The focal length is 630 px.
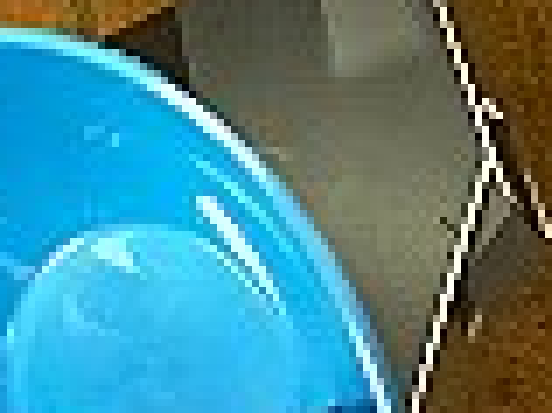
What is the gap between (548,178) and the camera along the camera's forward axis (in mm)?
693

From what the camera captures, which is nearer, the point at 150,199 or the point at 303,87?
the point at 150,199

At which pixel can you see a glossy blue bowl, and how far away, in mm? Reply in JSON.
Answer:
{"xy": [24, 290], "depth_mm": 194}

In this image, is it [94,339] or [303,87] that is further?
[303,87]

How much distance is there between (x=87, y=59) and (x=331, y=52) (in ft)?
1.339

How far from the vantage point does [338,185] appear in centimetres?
51.3

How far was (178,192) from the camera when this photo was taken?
0.559 feet

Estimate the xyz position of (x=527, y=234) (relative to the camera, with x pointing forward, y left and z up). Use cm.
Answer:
(51.6, -20.1, -2.2)

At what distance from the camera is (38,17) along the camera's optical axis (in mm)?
981

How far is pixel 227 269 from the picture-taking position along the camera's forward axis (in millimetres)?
174

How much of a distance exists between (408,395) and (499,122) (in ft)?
0.792

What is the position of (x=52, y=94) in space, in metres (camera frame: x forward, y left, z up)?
(0.150, 0.054, 0.027)

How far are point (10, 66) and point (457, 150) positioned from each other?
394 millimetres

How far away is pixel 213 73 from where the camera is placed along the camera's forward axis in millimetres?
558

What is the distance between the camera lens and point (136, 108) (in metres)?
0.148

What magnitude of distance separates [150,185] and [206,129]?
0.034 meters

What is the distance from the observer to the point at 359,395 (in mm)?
132

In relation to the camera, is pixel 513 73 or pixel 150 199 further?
pixel 513 73
